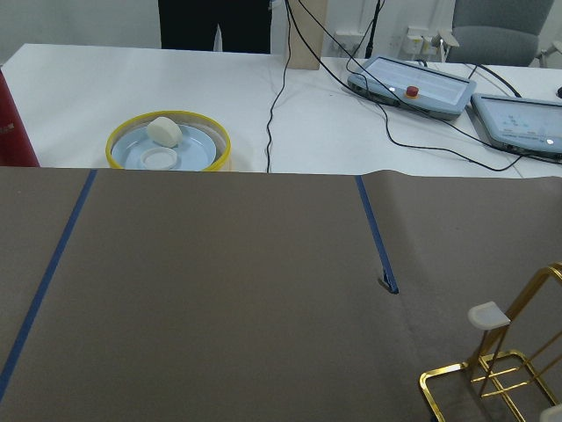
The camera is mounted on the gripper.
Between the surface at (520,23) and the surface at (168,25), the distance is 1542 mm.
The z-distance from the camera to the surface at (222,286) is 473 mm.
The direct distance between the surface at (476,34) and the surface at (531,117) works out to 1095 mm.
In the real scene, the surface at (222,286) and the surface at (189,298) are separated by 40 mm, point to point.
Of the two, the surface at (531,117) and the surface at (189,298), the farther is the surface at (531,117).
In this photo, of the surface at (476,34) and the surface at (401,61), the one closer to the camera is the surface at (401,61).
